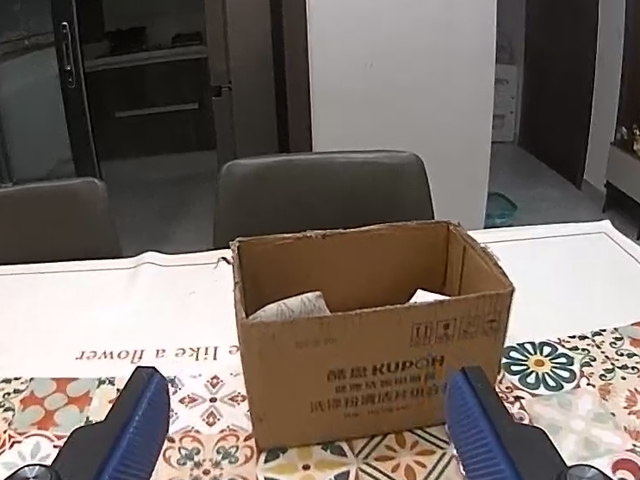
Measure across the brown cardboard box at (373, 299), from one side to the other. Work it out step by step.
Real size ≈ 20.2 cm
Edge pixels: (367, 228), (386, 432)
Apparent size = sqrt((386 - 367)^2 + (432 - 228)^2) = 205 px
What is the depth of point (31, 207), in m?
0.834
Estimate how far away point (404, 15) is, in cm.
144.5
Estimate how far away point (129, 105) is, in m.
3.363
